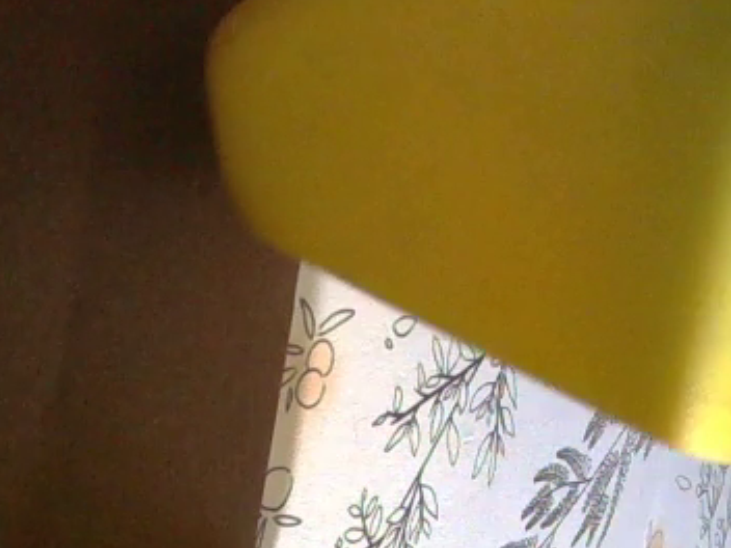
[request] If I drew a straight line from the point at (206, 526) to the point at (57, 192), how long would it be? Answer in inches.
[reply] approx. 1.5 inches
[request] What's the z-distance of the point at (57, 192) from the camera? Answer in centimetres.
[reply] approx. 6.6 centimetres
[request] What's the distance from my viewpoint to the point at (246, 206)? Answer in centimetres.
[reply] approx. 6.1 centimetres
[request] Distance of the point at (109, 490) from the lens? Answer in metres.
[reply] approx. 0.072 metres
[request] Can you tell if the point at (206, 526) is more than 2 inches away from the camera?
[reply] yep
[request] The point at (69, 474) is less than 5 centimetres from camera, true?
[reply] nope
